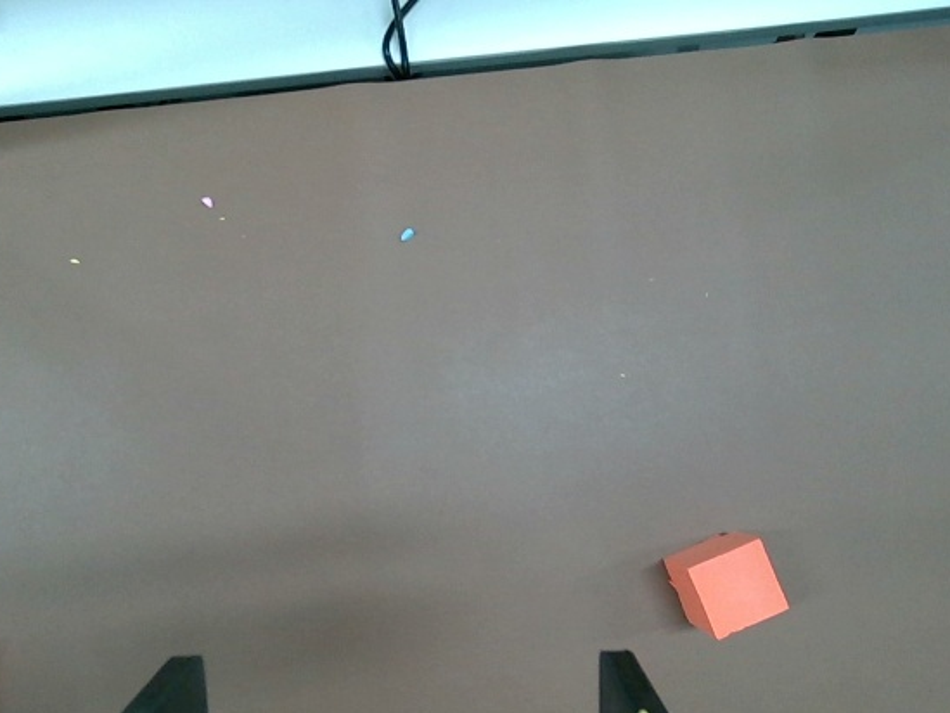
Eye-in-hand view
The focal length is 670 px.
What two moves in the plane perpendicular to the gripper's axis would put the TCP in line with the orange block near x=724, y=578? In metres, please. Right: 0.22 m, down: 0.10 m
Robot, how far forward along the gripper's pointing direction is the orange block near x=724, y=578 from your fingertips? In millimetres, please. 332 mm
